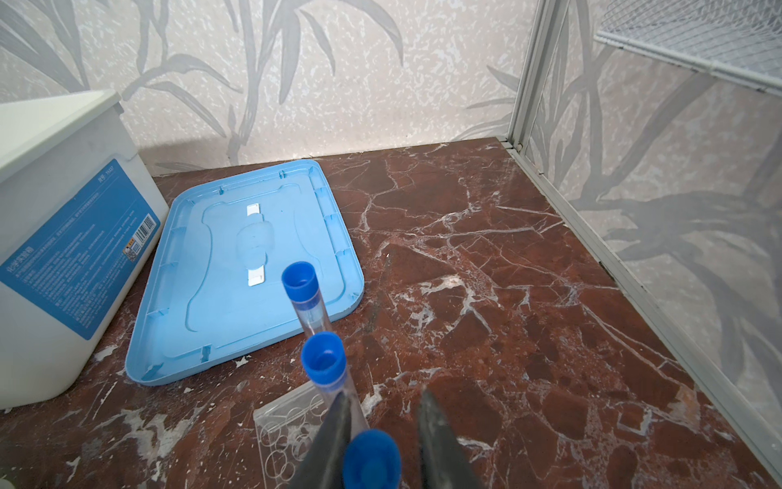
**Where is the white bin @ <82, 204> left-right relative to the gripper fingers, and how far? Answer in cm. Roughly is fine. Write numbers in words.**
left by thirty-two centimetres

**Must the jaws be moved left so they line up with the blue lid @ <256, 221>?**
yes

**What's the z-distance of the white bin @ <82, 204> from the camera? Answer in cm. Roughly is fine. Write numbers in words.**
thirty centimetres

**if the hand moves 46 centimetres straight ahead, does it still fall short of the blue lid @ <256, 221>**
no

